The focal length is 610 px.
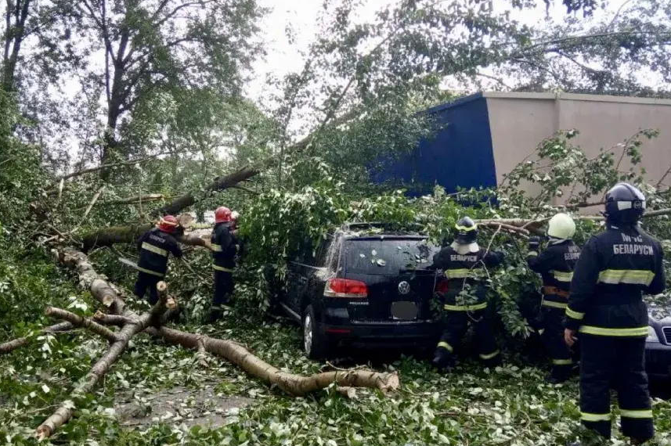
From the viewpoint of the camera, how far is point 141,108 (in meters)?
18.9

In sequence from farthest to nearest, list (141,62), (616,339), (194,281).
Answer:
(141,62), (194,281), (616,339)

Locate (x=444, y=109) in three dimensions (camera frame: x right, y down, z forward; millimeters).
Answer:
(1999, -2080, 11345)

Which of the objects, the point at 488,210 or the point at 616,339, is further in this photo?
the point at 488,210

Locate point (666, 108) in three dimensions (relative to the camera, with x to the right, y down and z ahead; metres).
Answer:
(6.02, -2.09, 11.31)

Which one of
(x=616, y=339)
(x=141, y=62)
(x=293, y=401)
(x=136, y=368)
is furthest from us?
(x=141, y=62)

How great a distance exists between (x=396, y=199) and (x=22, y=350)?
4302 millimetres

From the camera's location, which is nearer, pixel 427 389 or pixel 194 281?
pixel 427 389

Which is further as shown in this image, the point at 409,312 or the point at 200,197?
the point at 200,197

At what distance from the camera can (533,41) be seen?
37.0 feet

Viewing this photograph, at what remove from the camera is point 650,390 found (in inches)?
224

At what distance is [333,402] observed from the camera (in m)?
4.56

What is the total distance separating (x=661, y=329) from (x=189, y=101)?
606 inches

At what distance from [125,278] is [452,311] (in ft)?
21.0

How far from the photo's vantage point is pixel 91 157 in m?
17.4

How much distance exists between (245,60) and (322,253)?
44.3ft

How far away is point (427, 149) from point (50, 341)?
8.28 metres

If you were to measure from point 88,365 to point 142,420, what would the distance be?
92 cm

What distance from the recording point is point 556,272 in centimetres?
604

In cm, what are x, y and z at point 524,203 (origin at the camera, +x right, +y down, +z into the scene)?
(246, -25, 805)

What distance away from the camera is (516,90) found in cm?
1287

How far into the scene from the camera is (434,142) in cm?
1164

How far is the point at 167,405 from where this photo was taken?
5195mm
